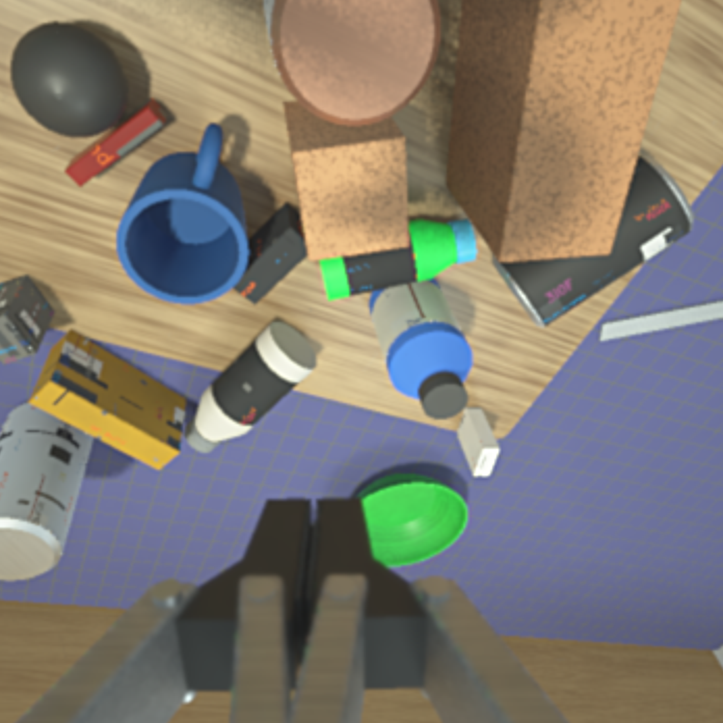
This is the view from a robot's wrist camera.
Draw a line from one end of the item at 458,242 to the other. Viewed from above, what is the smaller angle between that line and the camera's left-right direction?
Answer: 9°
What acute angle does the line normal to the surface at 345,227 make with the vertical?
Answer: 0°
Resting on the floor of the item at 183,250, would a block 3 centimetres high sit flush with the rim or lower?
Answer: Yes
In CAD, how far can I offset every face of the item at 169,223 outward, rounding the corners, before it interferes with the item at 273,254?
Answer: 1 centimetre
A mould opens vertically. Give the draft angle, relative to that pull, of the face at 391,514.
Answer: 90°
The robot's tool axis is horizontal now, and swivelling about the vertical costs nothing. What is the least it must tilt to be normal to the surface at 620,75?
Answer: 90°
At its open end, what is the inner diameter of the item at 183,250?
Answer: 6 centimetres
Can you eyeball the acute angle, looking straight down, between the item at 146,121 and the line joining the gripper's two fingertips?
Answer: 31°
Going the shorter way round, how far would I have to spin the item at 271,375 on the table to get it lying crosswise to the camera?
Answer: 46°
